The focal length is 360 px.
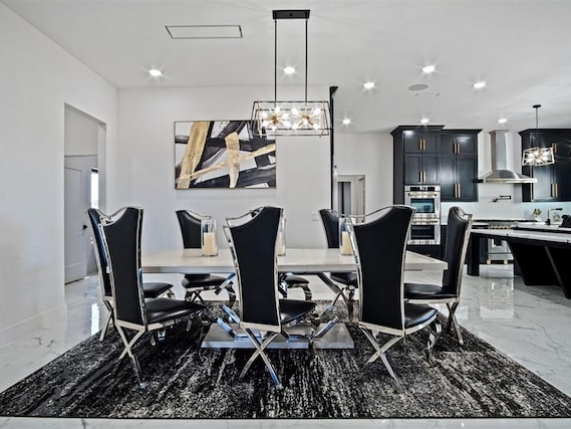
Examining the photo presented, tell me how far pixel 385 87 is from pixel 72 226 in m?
5.15

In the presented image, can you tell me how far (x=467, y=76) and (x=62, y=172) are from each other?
4.95 metres

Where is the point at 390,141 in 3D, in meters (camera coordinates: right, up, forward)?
(2.39, 1.66, 8.33)

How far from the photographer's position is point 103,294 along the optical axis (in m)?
2.74

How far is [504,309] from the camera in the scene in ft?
13.2

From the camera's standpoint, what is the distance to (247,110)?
16.6ft

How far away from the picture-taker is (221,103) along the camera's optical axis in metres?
5.07

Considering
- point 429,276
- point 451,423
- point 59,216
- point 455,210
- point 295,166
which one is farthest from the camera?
point 429,276

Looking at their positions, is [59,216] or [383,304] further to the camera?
[59,216]

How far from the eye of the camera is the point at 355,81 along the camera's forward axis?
16.1 ft

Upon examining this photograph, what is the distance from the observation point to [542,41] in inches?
149

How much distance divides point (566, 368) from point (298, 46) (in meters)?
3.55

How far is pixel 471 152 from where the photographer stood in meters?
7.79

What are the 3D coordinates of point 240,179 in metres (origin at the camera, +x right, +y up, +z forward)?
(-0.63, 0.49, 5.04)

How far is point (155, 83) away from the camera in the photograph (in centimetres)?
494

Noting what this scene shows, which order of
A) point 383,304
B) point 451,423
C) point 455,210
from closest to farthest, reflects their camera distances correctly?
point 451,423, point 383,304, point 455,210

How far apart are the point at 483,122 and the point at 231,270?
265 inches

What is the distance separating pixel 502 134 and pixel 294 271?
739cm

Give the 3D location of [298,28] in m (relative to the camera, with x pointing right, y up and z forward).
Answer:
(0.12, 1.76, 3.46)

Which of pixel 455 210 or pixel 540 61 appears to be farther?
pixel 540 61

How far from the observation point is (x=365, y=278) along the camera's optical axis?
7.07 feet

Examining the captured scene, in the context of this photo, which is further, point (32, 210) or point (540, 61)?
point (540, 61)

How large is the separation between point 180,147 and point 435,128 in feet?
17.4
